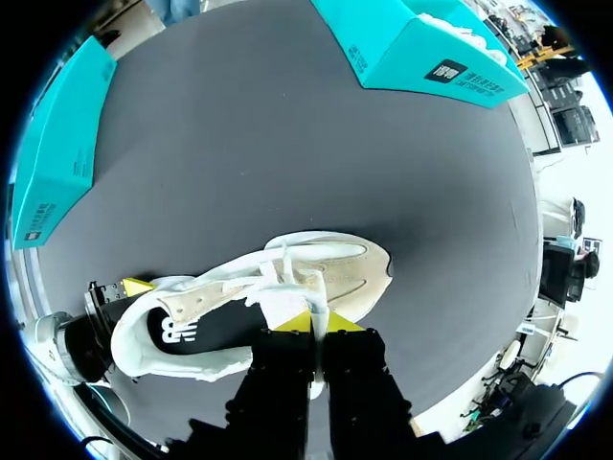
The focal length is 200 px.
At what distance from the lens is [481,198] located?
26.5cm

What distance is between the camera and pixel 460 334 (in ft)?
0.919

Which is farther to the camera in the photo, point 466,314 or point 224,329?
point 466,314

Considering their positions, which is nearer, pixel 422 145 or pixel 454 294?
pixel 422 145

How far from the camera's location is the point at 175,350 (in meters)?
0.150

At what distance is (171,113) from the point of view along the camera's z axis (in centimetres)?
17.0

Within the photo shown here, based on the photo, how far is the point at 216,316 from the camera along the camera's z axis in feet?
0.562

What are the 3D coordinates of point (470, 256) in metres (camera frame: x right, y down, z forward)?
(0.252, 0.034, 0.267)

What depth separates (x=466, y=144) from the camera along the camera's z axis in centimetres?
25.3

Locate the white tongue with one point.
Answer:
(288, 307)

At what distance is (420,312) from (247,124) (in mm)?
337

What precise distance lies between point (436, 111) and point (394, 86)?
0.087 meters

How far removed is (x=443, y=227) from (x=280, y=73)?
1.008ft

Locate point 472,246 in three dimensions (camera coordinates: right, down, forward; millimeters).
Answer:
(256, 18, 266)

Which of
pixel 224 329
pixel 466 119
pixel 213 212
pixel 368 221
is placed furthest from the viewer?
pixel 466 119

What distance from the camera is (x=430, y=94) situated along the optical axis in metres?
0.233

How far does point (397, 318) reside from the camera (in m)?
0.245

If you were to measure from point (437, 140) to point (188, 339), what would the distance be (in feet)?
1.347
